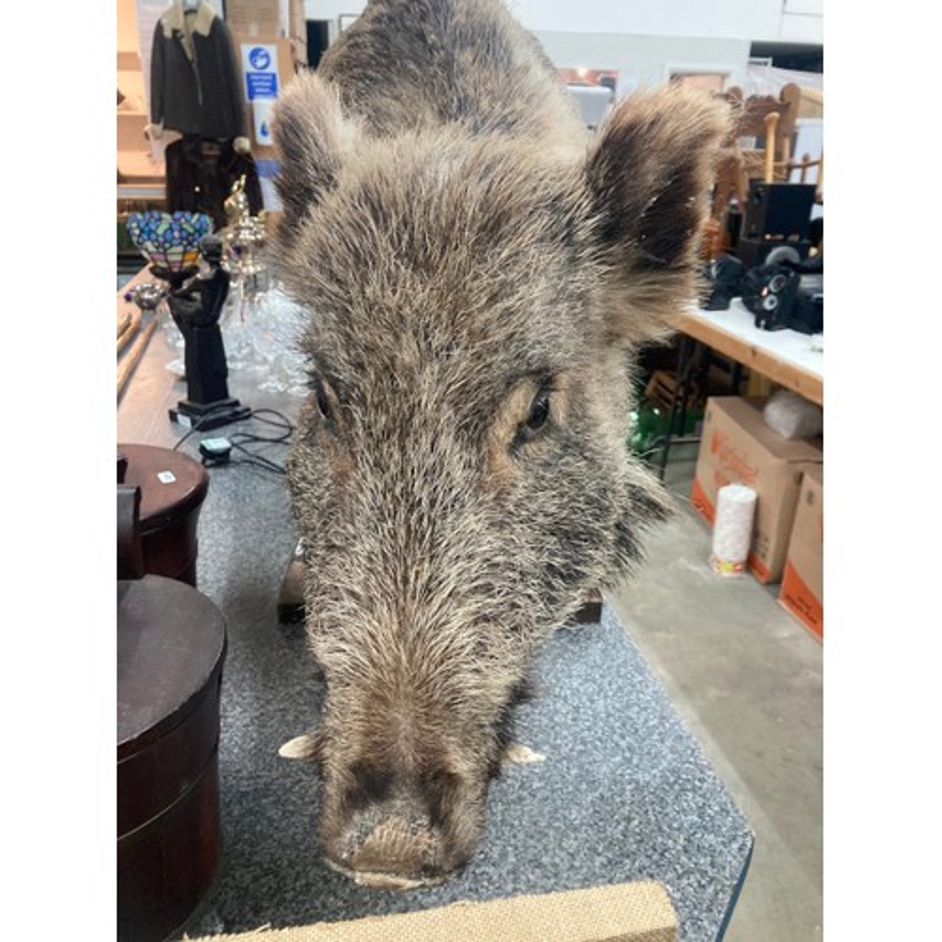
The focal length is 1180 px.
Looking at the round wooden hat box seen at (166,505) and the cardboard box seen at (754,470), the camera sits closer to the round wooden hat box.
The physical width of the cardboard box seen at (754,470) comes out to 1.7 ft.
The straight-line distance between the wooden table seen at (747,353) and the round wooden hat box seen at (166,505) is 4.8 ft.
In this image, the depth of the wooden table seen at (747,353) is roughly 9.0 ft.
